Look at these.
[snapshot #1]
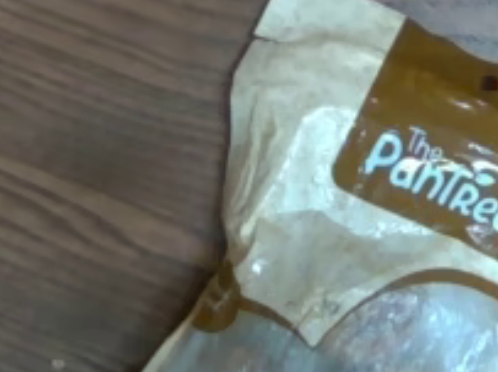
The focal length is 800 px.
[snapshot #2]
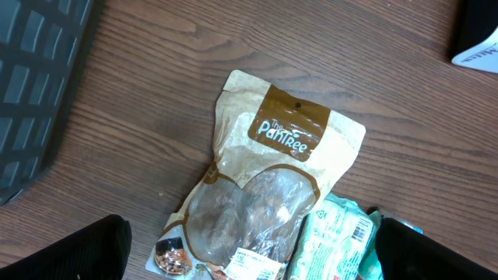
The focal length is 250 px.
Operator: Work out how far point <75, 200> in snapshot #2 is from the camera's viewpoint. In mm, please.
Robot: I'd say 268 mm.
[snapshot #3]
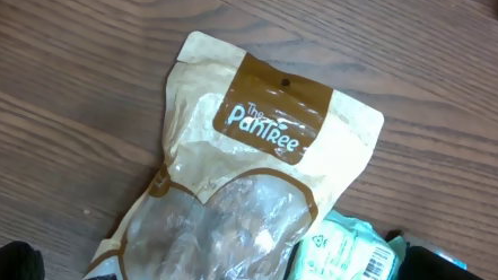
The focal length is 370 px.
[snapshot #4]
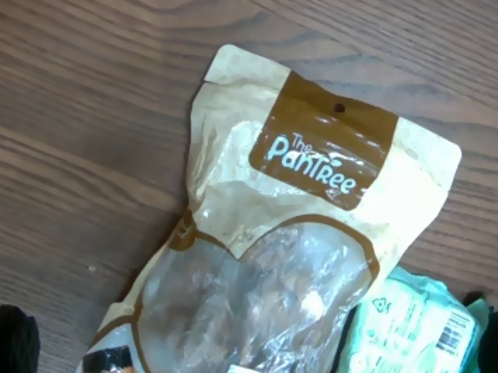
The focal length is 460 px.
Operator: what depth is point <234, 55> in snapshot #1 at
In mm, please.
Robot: The depth is 275 mm.
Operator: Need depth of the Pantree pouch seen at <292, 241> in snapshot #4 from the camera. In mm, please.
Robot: I'd estimate 248 mm.
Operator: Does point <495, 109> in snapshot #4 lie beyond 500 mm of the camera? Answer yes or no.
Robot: No
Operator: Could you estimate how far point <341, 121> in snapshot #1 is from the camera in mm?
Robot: Somewhere near 246 mm.
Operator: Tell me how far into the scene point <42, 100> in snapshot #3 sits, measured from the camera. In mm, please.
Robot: The depth is 254 mm.
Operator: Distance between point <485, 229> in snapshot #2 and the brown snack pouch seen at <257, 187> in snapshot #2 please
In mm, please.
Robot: roughly 296 mm
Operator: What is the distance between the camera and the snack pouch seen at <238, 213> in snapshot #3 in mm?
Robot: About 247 mm.
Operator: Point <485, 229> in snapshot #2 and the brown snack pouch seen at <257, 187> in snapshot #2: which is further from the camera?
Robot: Point <485, 229> in snapshot #2 is the farther one.
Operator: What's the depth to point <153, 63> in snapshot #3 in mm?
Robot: Around 266 mm.
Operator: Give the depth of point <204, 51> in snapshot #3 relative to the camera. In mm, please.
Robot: Approximately 263 mm.
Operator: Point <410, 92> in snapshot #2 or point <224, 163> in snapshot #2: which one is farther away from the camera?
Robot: Point <410, 92> in snapshot #2 is further away.
